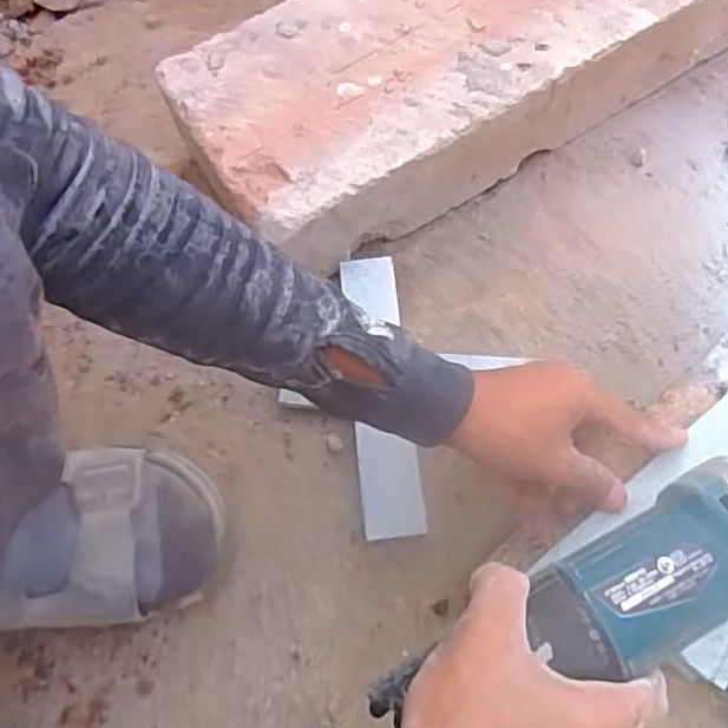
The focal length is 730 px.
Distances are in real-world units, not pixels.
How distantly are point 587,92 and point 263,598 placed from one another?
1.467 ft

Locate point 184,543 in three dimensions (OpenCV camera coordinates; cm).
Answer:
(-11.0, 10.6, 48.8)

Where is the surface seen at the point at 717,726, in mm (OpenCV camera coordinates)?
(210, 206, 450)

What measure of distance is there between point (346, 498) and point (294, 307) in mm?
186

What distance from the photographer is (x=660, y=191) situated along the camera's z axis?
590 mm

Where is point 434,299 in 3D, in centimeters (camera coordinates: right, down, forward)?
(5.8, -5.7, 57.3)

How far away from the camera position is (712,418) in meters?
0.469

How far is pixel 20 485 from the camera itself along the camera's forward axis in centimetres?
26.6

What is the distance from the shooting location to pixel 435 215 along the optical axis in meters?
0.590

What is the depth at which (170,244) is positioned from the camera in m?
0.343

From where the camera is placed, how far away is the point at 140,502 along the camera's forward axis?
1.605 ft

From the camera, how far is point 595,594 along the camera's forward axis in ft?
1.100

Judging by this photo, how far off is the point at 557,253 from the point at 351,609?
0.305 meters

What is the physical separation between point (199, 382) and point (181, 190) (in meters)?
0.239

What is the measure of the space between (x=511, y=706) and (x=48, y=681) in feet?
1.078

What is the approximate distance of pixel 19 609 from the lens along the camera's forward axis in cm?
45.9

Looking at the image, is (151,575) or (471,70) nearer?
(151,575)

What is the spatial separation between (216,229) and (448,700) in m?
0.227

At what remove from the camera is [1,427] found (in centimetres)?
22.6
